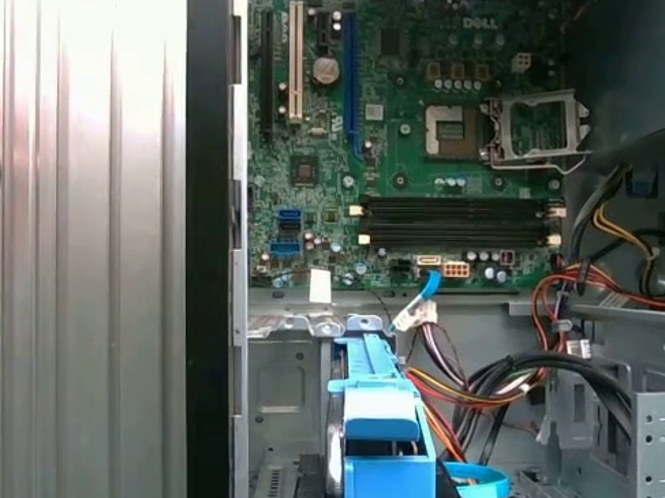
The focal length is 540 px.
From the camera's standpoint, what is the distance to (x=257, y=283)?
0.401m

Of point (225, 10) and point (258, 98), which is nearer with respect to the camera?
point (225, 10)

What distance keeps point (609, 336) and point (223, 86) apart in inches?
11.28

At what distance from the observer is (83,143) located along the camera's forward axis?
1.370 feet

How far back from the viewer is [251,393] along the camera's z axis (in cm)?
41.2

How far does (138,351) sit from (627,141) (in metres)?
0.377

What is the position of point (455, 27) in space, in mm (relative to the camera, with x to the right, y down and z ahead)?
(94, -168, 418)

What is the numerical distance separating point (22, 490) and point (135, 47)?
0.352 metres

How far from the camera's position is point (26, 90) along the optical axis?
1.369ft

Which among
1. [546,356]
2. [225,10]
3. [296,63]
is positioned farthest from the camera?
[296,63]

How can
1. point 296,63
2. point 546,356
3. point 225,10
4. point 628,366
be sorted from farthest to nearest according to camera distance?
point 296,63 → point 546,356 → point 628,366 → point 225,10

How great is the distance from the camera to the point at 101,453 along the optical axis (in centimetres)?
40.8

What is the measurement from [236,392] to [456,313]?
8.77 inches

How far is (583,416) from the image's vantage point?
14.40 inches

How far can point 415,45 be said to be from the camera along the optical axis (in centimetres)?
41.7

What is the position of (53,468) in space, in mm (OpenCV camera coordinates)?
(-214, 169, 405)

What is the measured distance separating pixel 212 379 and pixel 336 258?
0.593ft

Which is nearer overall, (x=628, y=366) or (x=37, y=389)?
(x=628, y=366)

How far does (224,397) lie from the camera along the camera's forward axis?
0.790 ft

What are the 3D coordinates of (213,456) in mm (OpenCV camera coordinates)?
(-54, 94, 239)

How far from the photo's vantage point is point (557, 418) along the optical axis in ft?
1.199

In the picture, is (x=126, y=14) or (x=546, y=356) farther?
(x=126, y=14)

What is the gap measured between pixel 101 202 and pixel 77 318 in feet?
0.299
